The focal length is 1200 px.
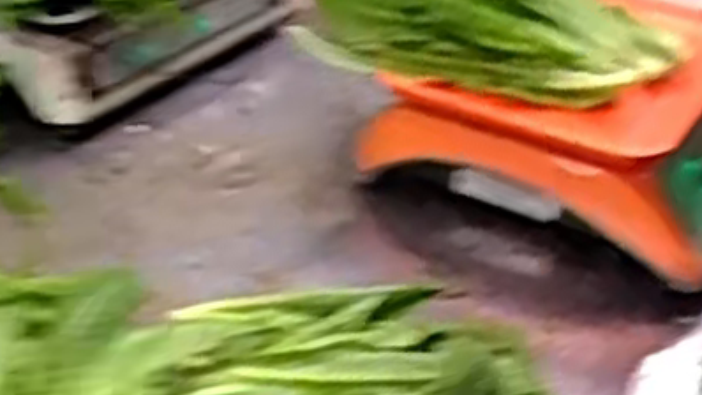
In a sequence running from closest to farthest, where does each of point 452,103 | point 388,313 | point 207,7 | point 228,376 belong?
point 228,376 < point 388,313 < point 452,103 < point 207,7

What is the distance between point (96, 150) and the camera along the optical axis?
3.151 feet

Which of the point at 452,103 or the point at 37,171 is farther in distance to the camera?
the point at 37,171

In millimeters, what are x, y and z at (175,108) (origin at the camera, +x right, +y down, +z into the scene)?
(-147, -75, 1024)

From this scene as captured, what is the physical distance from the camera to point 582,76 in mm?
837

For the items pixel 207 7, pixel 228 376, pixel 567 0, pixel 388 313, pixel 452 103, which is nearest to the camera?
pixel 228 376

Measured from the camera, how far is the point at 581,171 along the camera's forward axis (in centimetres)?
82.7

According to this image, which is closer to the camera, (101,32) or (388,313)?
(388,313)

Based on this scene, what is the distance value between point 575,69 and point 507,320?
18.5 cm

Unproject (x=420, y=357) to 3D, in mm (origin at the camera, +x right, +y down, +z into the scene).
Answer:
(42, 96, 719)

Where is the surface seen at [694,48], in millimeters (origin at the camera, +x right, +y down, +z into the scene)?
(262, -114, 899)

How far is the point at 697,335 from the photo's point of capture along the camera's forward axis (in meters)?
0.813

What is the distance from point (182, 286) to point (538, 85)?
0.284 metres

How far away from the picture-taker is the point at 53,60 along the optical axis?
936mm

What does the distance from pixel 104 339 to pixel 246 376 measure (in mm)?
79

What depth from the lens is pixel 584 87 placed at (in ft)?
2.742

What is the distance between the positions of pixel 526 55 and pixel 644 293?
0.191 m

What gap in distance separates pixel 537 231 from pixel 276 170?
214mm

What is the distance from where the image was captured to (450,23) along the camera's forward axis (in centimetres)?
85.5

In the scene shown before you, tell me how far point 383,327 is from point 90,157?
0.326 m

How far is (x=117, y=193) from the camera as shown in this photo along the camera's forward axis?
3.004 feet

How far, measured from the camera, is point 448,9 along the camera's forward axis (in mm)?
870

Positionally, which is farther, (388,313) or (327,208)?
(327,208)
